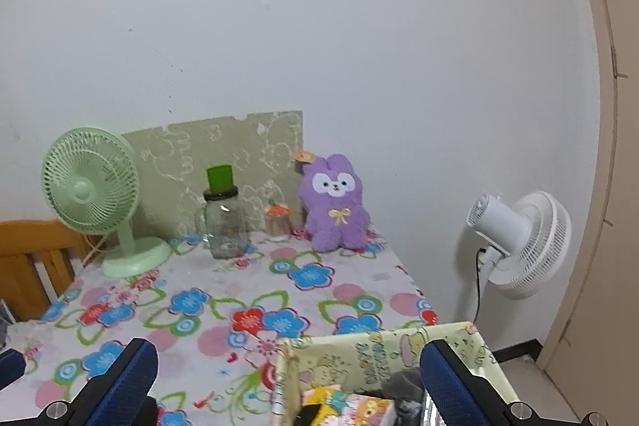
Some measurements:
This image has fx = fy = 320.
Input: After a horizontal mirror of the image, is the purple plush rabbit found to the left or right of the green lid?
Output: left
Input: From the camera's view, which of right or left makes the statement 'the colourful cartoon pack lies to the ___ of the green desk fan at [91, 192]' true?
Output: right
Input: If a grasp were aimed at the exact centre of this view, on which side of the gripper would the green lid be, right or left?
Output: left
Input: Counting objects from the left edge of the photo, would the white fan at [523, 244] be counted before the colourful cartoon pack?
Output: no
Input: Which arrow key, right or left, moves a cursor on this image from the green desk fan at [91, 192] toward the purple plush rabbit?
Output: right
